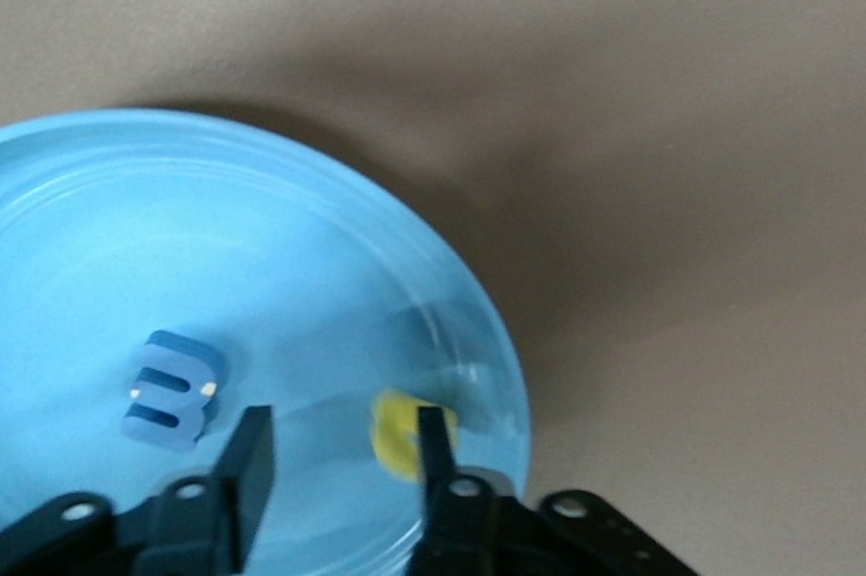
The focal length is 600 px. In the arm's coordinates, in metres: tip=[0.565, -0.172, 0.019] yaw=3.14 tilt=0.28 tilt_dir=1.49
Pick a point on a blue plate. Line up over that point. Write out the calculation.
Blue plate: at (23, 239)
Spot straight below the gripper: (347, 398)
Gap right in the image ≈ -0.087 m
Gap up in the image ≈ 0.054 m
Image right, in the arm's axes = (cos(yaw), sin(yaw)) = (cos(3.14), sin(3.14)) = (-1.000, 0.002)
Image up, in the arm's axes = (-sin(yaw), cos(yaw)) = (-0.002, -1.000)
Move = gap right × image right + gap up × image up = -0.087 × (-1.000, 0.002) + 0.054 × (-0.002, -1.000) = (0.087, -0.054) m
Target = tip + move = (0.565, -0.172) + (0.087, -0.054) = (0.652, -0.226) m
Length of the move = √(0.087² + (-0.054)²) = 0.102 m
Already lined up (within 0.02 m)? 0.102 ≥ 0.02, so no
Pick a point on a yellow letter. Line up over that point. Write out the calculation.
Yellow letter: at (402, 437)
Spot straight below the gripper: (347, 398)
Gap right in the image ≈ 0.017 m
Gap up in the image ≈ -0.011 m
Image right, in the arm's axes = (cos(yaw), sin(yaw)) = (cos(3.14), sin(3.14)) = (-1.000, 0.002)
Image up, in the arm's axes = (-sin(yaw), cos(yaw)) = (-0.002, -1.000)
Move = gap right × image right + gap up × image up = 0.017 × (-1.000, 0.002) + (-0.011) × (-0.002, -1.000) = (-0.017, 0.011) m
Target = tip + move = (0.565, -0.172) + (-0.017, 0.011) = (0.548, -0.161) m
Length of the move = √((-0.017)² + 0.011²) = 0.02025 m
Already lined up (within 0.02 m)? 0.02025 ≥ 0.02, so no
